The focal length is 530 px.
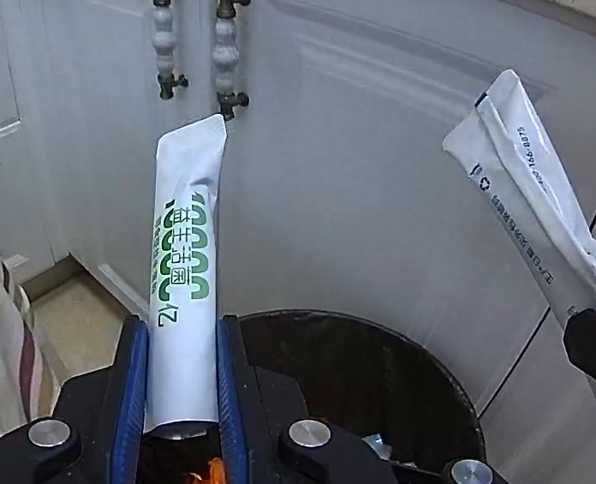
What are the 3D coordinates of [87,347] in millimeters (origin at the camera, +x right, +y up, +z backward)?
(-374, -197, -892)

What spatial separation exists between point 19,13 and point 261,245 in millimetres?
481

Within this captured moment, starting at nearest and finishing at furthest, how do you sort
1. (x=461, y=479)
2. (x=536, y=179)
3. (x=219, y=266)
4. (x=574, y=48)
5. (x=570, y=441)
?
1. (x=461, y=479)
2. (x=536, y=179)
3. (x=574, y=48)
4. (x=570, y=441)
5. (x=219, y=266)

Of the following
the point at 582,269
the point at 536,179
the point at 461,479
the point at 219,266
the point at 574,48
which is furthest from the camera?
the point at 219,266

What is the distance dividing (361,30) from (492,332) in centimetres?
24.9

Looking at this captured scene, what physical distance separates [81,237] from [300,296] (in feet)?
1.633

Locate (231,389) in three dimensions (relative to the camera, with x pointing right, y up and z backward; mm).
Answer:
(-11, -27, -94)

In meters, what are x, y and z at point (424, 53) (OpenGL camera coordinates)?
(0.087, 0.120, -0.326)

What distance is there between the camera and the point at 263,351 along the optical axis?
0.445m

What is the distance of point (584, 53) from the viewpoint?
25.8 cm

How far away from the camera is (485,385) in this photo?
0.429m

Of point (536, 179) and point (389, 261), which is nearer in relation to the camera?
point (536, 179)

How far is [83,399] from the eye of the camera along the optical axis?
3.38 inches

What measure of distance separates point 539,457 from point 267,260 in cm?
33.8

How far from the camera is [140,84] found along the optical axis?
53.1cm

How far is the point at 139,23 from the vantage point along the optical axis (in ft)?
1.576

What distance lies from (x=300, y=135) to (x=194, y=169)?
29.9cm

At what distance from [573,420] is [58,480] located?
1.394 ft

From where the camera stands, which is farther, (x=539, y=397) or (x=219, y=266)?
(x=219, y=266)

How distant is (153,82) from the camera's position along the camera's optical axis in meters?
0.513

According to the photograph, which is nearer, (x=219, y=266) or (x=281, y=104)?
(x=281, y=104)

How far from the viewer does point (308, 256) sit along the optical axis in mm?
499

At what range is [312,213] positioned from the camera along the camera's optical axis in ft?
1.533
